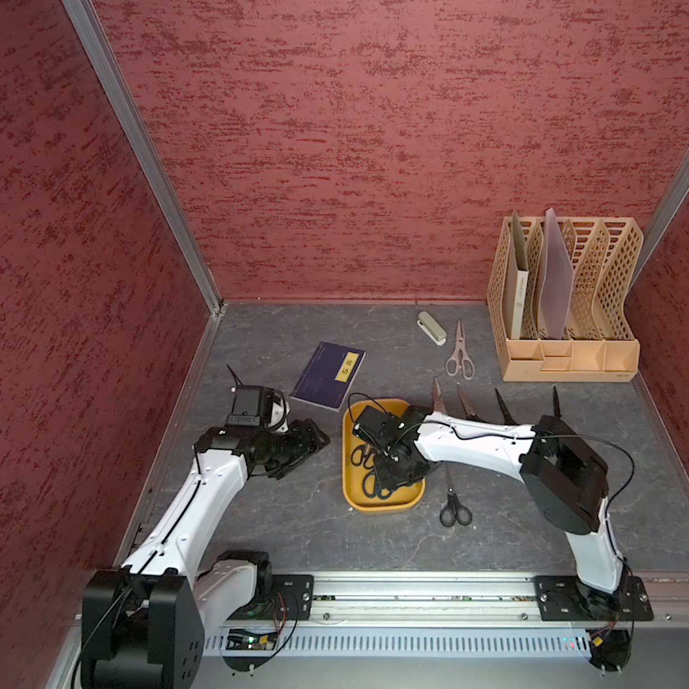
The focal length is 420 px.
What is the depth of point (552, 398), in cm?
103.1
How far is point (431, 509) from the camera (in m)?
0.862
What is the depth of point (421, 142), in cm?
89.8
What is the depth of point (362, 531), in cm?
83.2
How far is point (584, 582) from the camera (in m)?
0.648
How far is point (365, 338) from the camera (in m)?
1.152
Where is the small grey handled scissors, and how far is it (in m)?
(455, 511), 0.853 m
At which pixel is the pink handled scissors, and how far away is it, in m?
(461, 363), 1.084 m
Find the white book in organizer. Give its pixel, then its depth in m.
(519, 274), 0.880 m
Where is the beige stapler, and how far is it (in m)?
(425, 322), 1.147 m
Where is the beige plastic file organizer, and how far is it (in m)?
(556, 293), 1.048 m
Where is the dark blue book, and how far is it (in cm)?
(325, 382), 104.6 cm
